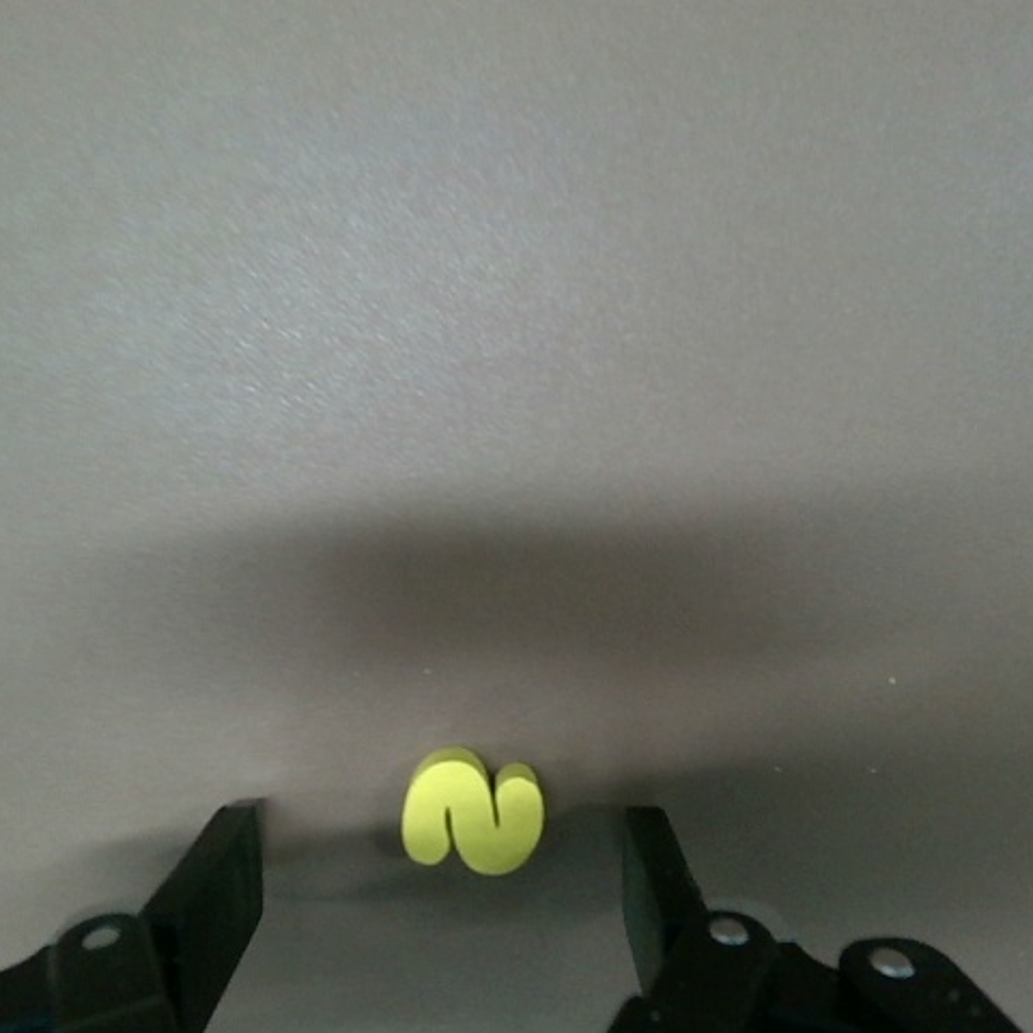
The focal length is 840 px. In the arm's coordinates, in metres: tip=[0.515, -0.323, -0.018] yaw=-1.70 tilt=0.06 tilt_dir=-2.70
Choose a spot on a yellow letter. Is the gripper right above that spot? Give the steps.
Yellow letter: pixel (450, 812)
Spot straight below the gripper: (440, 841)
Offset right in the picture ≈ 0.002 m
Offset up in the picture ≈ 0.012 m
Picture right, in the arm's axes = (cos(yaw), sin(yaw)) = (cos(-1.70), sin(-1.70)) = (-0.129, -0.992)
Picture up, in the arm's axes = (-sin(yaw), cos(yaw)) = (0.992, -0.129)
Move = offset right × picture right + offset up × picture up = 0.002 × (-0.129, -0.992) + 0.012 × (0.992, -0.129) = (0.012, -0.004) m
Goal = tip + move = (0.515, -0.323) + (0.012, -0.004) = (0.527, -0.327) m
Length of the move = √(0.012² + (-0.004)²) = 0.013 m
Lined up (within 0.02 m)? 0.013 < 0.02, so yes
